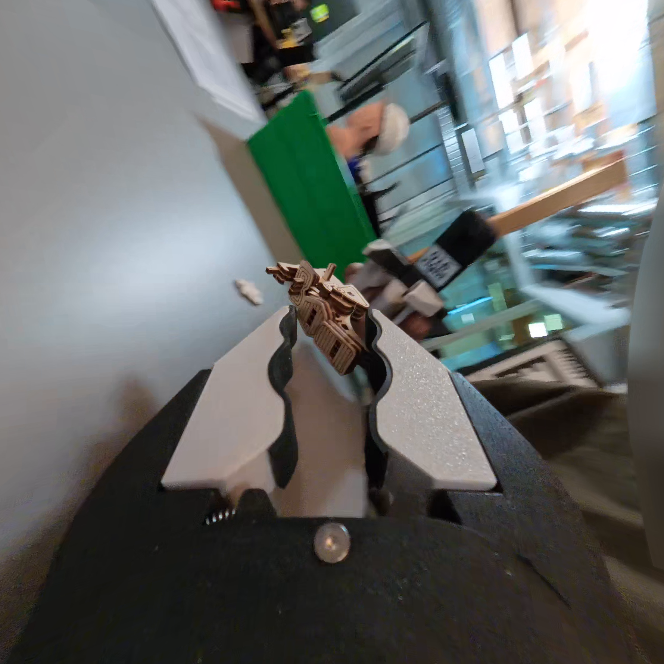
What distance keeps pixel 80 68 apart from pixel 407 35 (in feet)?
3.86

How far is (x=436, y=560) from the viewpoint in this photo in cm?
4.7

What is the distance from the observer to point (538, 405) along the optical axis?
0.37m

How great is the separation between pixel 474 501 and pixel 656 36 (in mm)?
3019

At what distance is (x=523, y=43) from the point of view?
130.63 inches

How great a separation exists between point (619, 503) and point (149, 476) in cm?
34.7

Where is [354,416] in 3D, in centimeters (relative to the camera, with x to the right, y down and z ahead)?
(3.1, 11.0, 38.0)

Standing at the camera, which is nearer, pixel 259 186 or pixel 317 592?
pixel 317 592

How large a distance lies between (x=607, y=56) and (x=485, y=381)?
2843 millimetres

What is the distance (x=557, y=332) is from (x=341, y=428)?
2.630ft

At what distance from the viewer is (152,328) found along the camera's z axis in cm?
13.9

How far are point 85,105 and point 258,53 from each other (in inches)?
137.33

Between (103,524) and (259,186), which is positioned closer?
(103,524)

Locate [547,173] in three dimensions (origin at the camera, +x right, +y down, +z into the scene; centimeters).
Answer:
(242.8, -175.0, 336.8)

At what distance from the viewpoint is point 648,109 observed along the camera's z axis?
6.051 ft

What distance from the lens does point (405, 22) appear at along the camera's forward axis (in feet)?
16.26

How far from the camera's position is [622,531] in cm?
22.1

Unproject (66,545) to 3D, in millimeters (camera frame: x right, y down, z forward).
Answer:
(-47, 38, 53)

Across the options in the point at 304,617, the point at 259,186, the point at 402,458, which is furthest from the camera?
the point at 259,186

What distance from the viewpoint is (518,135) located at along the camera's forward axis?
145.98 inches

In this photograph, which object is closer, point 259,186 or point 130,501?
point 130,501

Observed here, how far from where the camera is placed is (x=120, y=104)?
7.28 inches

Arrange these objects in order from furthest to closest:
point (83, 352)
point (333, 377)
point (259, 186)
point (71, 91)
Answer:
point (259, 186)
point (333, 377)
point (71, 91)
point (83, 352)
